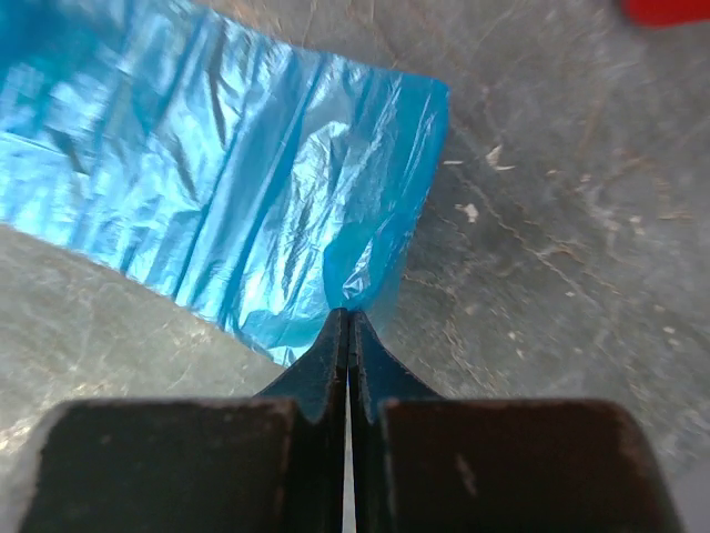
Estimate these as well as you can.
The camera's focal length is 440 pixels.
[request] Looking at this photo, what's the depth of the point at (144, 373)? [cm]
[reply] The depth is 20.9 cm.
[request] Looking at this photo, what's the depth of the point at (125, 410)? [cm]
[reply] The depth is 3.3 cm.
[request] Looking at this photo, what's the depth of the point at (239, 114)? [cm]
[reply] The depth is 17.2 cm.
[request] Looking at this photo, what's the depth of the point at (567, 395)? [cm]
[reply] The depth is 21.9 cm.
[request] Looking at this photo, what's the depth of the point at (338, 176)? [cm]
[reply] The depth is 17.0 cm.
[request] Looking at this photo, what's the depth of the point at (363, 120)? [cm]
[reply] The depth is 16.8 cm.
